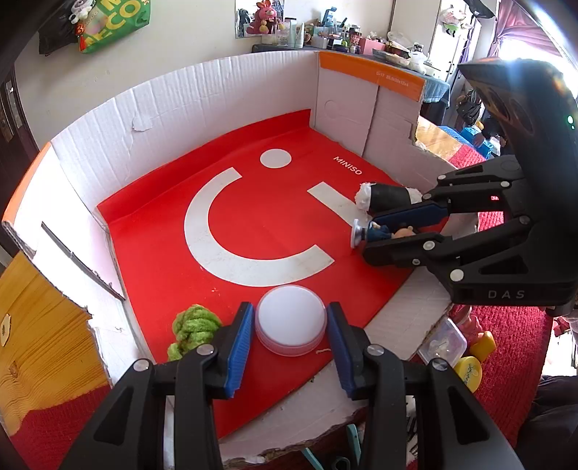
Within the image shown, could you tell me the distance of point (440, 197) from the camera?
0.129m

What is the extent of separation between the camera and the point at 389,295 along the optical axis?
0.434ft

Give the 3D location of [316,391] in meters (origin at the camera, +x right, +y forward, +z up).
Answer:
(0.013, 0.088, -0.075)

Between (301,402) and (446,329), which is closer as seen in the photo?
(301,402)

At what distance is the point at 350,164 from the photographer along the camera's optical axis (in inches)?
8.70

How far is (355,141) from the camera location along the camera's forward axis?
23.0 centimetres

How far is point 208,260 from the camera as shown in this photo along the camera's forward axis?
149mm

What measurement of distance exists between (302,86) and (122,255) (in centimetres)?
24.9

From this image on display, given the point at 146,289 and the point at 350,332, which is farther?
the point at 146,289

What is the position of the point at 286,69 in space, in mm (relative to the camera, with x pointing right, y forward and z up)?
(-2, 189, 177)

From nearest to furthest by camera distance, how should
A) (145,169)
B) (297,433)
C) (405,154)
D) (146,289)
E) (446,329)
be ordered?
(297,433) → (446,329) → (146,289) → (145,169) → (405,154)

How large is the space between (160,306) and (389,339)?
14.0 cm

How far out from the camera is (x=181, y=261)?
147mm

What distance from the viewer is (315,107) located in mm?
246

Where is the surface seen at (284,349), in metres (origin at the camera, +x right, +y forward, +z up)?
(-0.003, 0.102, -0.058)

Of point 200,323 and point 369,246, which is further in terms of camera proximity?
point 369,246

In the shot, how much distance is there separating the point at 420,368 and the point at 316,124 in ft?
0.907

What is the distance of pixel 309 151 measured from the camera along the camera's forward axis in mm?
232

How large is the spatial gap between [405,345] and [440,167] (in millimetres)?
165

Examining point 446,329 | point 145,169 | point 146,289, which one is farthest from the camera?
point 145,169

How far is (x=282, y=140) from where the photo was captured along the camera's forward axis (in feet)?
0.788

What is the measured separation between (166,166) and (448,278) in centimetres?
22.5

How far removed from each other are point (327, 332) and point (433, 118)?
5.868 ft
